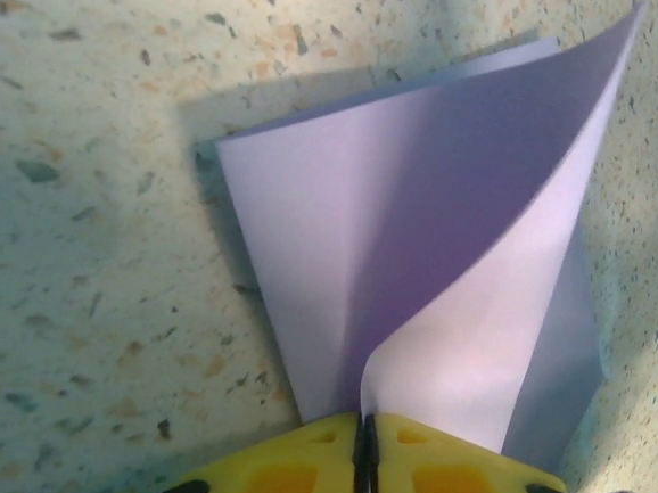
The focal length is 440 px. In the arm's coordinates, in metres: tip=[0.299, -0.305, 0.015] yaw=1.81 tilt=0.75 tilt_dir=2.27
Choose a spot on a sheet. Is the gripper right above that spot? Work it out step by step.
Sheet: at (327, 251)
Where the gripper would land: (354, 427)
Offset right in the picture ≈ -0.011 m
Offset up in the picture ≈ 0.041 m
Picture right, in the arm's axes = (cos(yaw), sin(yaw)) = (cos(1.81), sin(1.81)) = (-0.237, 0.972)
Picture up, in the arm's axes = (-sin(yaw), cos(yaw)) = (-0.972, -0.237)
Move = offset right × picture right + offset up × picture up = -0.011 × (-0.237, 0.972) + 0.041 × (-0.972, -0.237) = (-0.037, -0.020) m
Target = tip + move = (0.299, -0.305) + (-0.037, -0.020) = (0.262, -0.325) m
Length of the move = √((-0.037)² + (-0.020)²) = 0.042 m
Lined up (within 0.02 m)? 0.042 ≥ 0.02, so no
